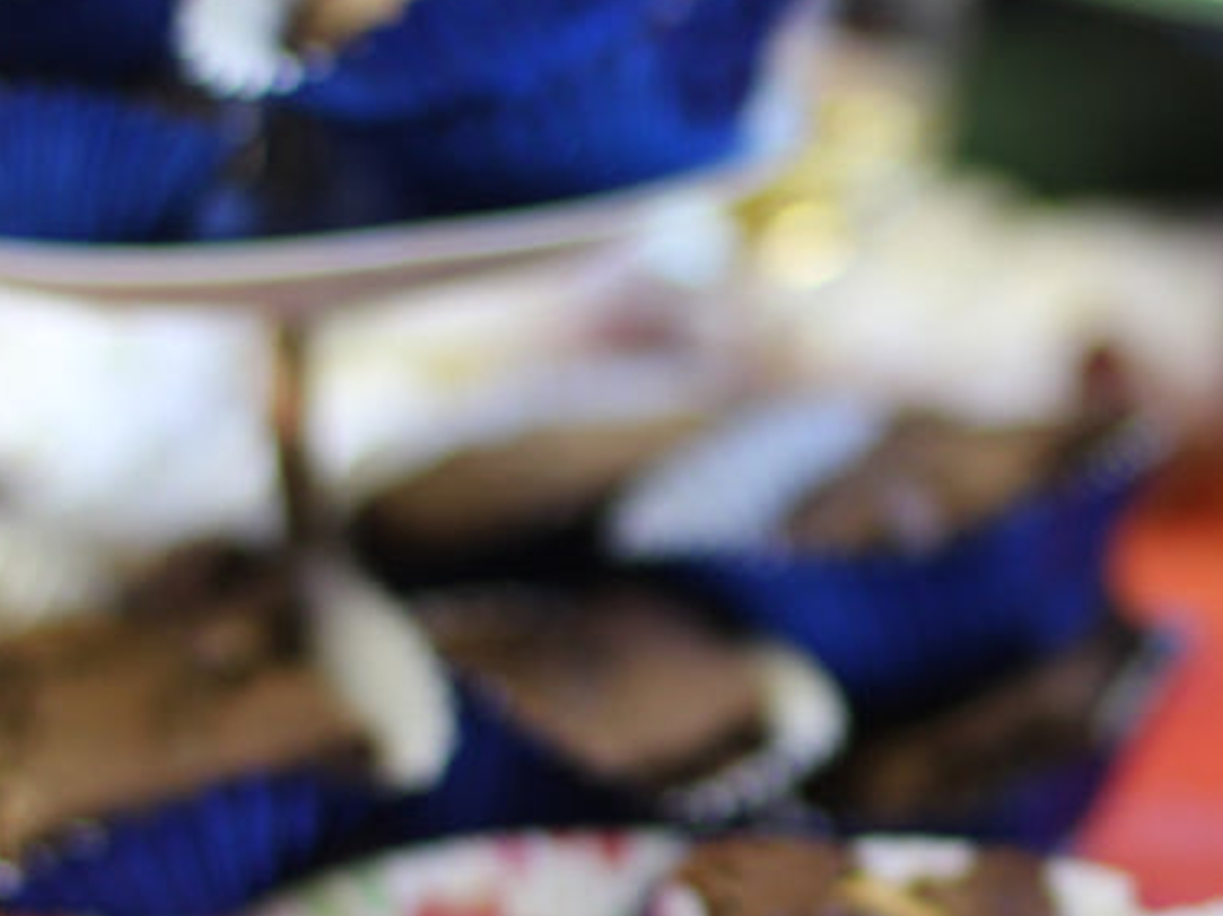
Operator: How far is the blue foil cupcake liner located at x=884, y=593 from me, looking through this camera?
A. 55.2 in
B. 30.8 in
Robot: B
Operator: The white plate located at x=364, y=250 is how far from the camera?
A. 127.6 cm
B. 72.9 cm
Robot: B
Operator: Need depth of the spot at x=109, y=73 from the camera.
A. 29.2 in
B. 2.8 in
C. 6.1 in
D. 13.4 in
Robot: A
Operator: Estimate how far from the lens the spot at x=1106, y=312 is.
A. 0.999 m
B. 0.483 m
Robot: A
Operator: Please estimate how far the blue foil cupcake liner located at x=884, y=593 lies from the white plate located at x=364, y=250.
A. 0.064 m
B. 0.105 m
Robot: B
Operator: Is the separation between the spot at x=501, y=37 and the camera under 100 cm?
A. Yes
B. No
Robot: A
